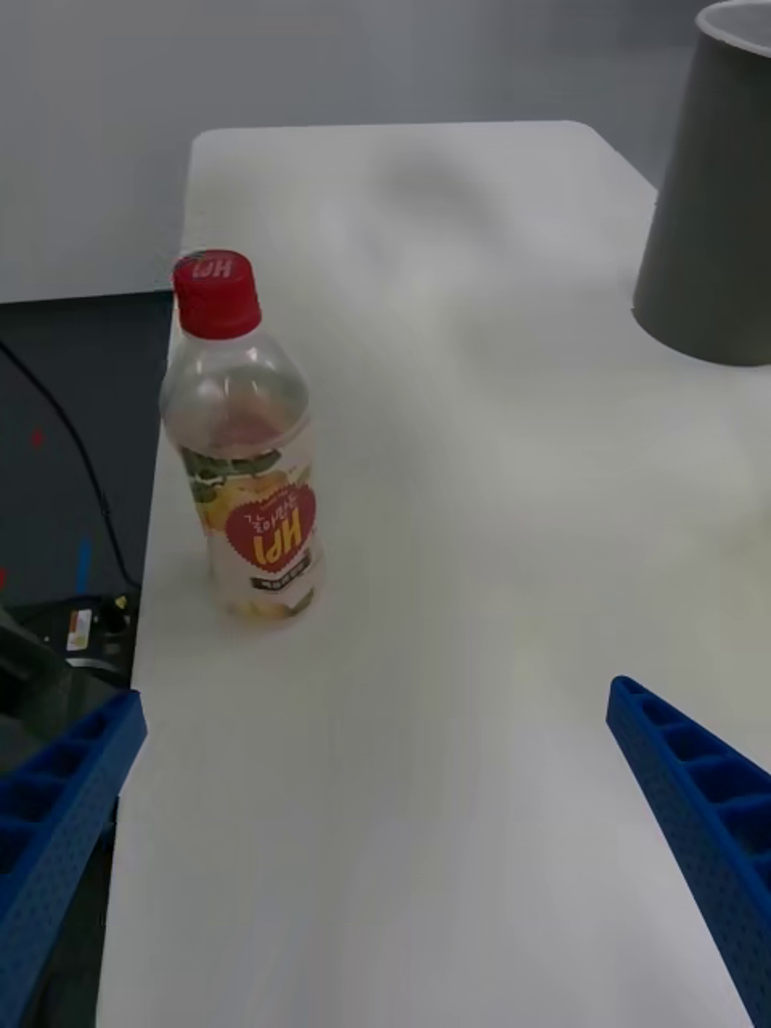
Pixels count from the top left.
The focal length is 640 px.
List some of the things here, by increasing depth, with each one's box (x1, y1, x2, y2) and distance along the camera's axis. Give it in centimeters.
- plastic bottle: [161, 251, 321, 622], 26.1 cm
- gray cup: [634, 0, 771, 366], 53.2 cm

